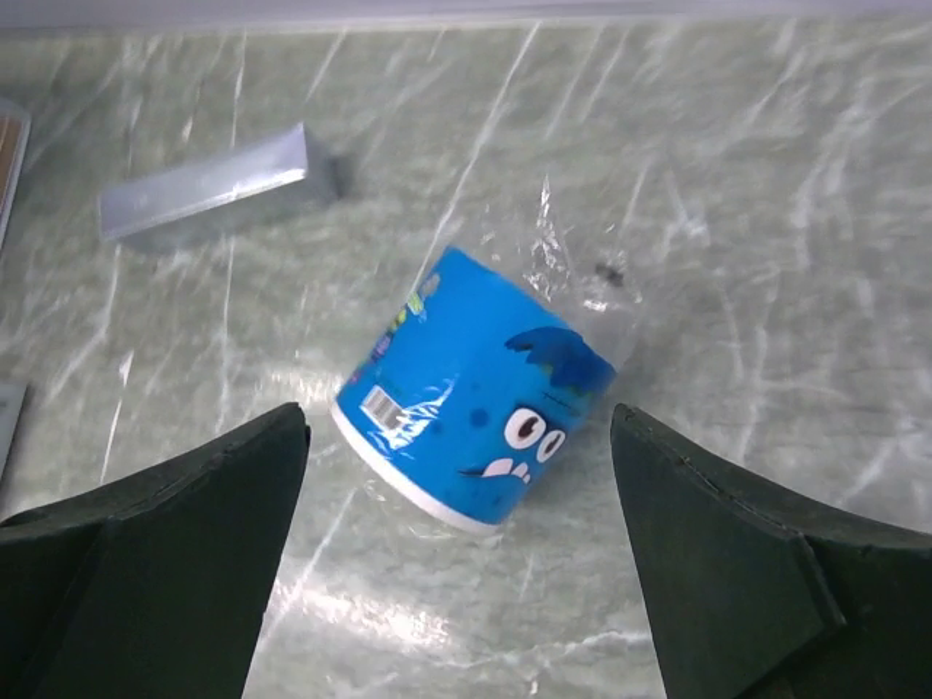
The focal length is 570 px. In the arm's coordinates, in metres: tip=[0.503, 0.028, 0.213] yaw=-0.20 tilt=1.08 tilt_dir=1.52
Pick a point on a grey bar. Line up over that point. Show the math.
Grey bar: at (211, 181)
Going straight down, the gripper lands at: (538, 434)
Offset right in the image ≈ -0.229 m
Offset up in the image ≈ 0.173 m
Image right, in the arm's axes = (cos(yaw), sin(yaw)) = (cos(-0.20), sin(-0.20)) = (0.980, -0.199)
Image up, in the arm's axes = (-sin(yaw), cos(yaw)) = (0.199, 0.980)
Move = offset right * image right + offset up * image up = -0.229 * (0.980, -0.199) + 0.173 * (0.199, 0.980) = (-0.190, 0.215) m
Target = tip + move = (0.503, 0.028) + (-0.190, 0.215) = (0.313, 0.243) m
Length of the move = sqrt((-0.190)^2 + 0.215^2) = 0.287 m
Lined up before moving (within 0.02 m)? 0.287 >= 0.02, so no
